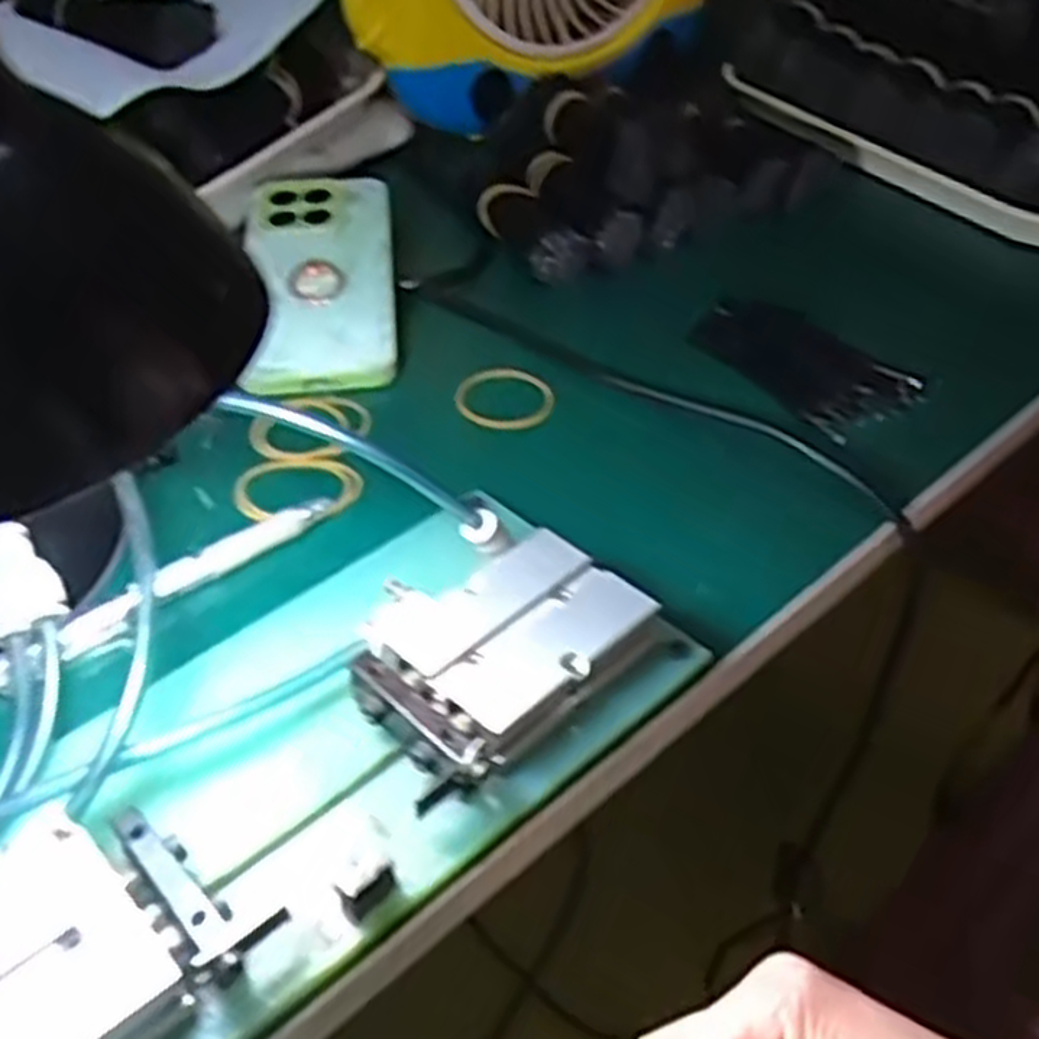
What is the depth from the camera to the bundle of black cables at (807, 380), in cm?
50.5
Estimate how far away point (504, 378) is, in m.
0.488
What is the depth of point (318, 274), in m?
0.530
